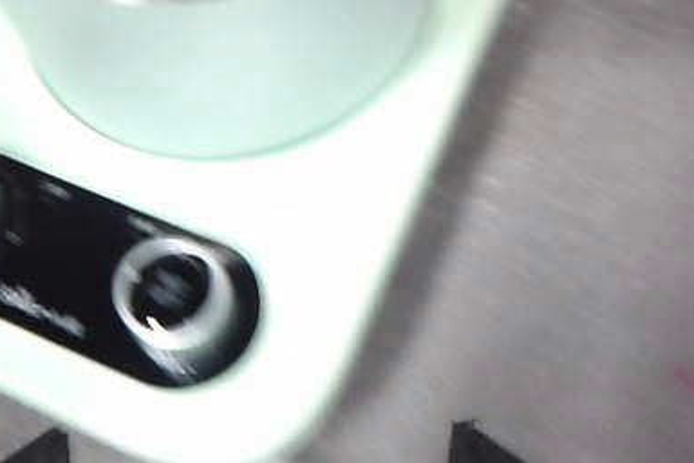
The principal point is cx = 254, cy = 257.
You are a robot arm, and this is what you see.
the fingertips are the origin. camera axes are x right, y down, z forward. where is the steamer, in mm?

(-9, -86, 99)

